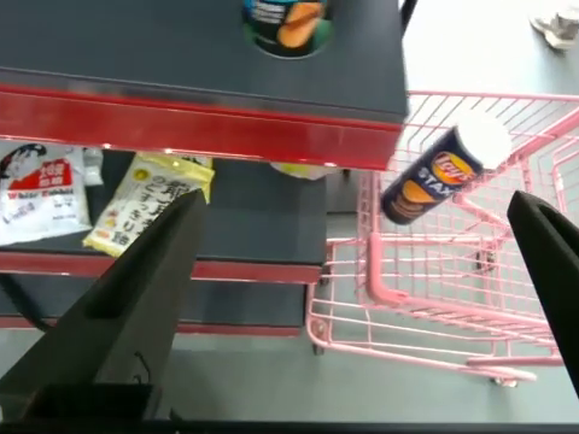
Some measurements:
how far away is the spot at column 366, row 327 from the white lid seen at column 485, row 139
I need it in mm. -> 795 millimetres.
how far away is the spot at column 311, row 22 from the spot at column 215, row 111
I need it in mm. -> 87 millimetres.
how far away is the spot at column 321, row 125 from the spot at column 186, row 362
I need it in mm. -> 949 millimetres.
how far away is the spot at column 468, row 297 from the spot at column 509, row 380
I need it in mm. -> 251 millimetres.
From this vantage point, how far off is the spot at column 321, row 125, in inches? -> 10.8 inches.
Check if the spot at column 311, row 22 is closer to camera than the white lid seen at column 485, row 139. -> Yes.
